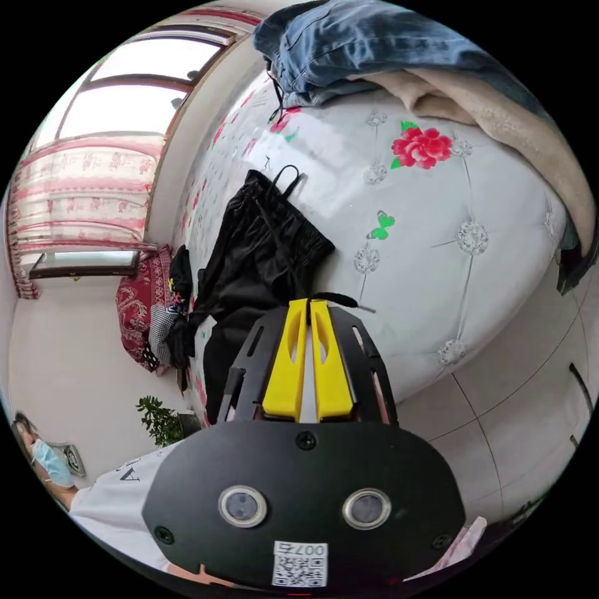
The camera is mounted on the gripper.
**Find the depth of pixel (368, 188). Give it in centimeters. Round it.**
24

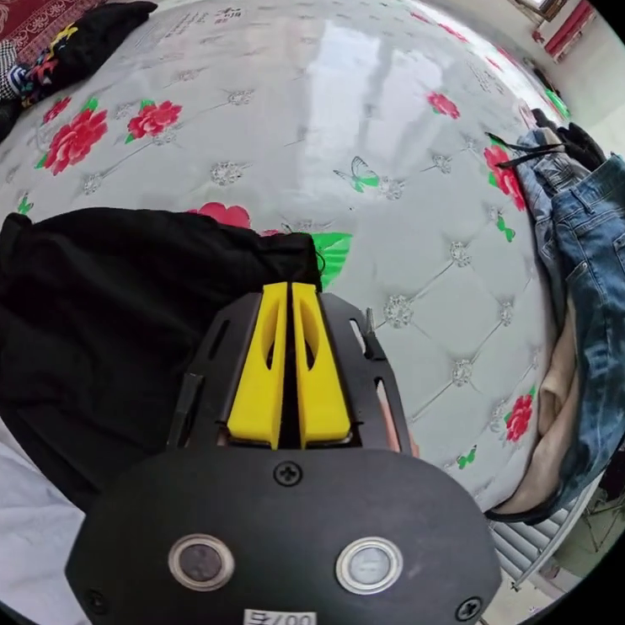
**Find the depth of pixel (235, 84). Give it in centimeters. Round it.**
30

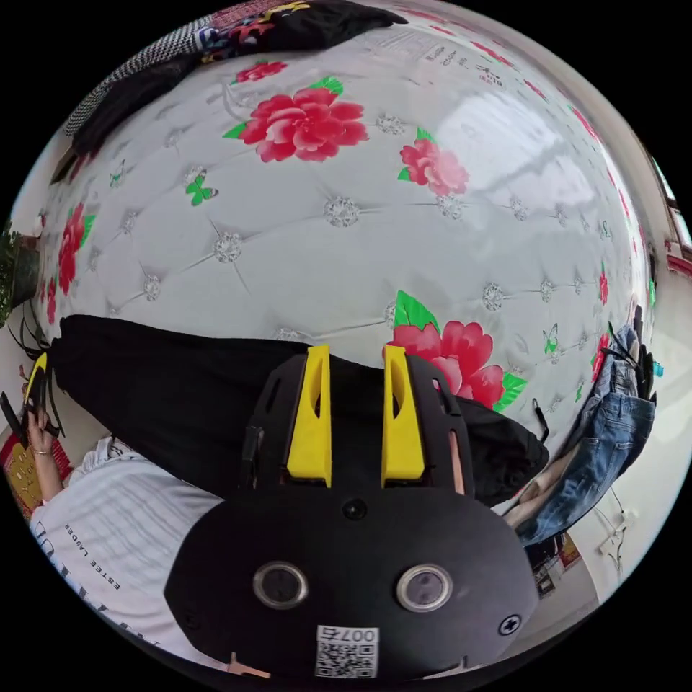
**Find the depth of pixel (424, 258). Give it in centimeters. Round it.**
24

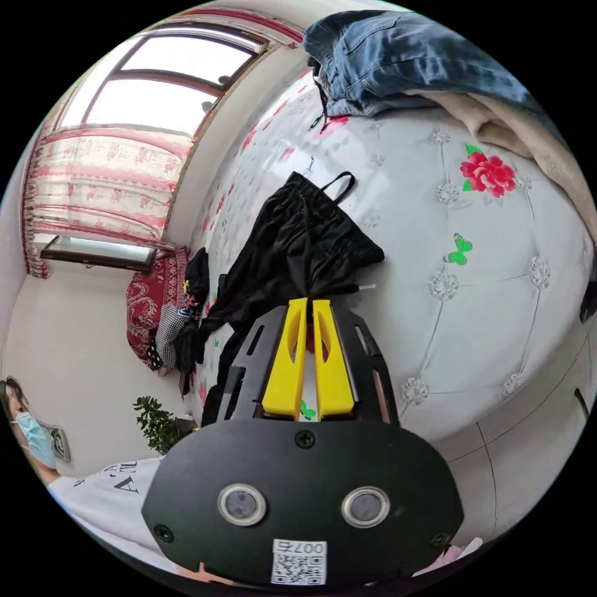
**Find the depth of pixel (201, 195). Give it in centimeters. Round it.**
184

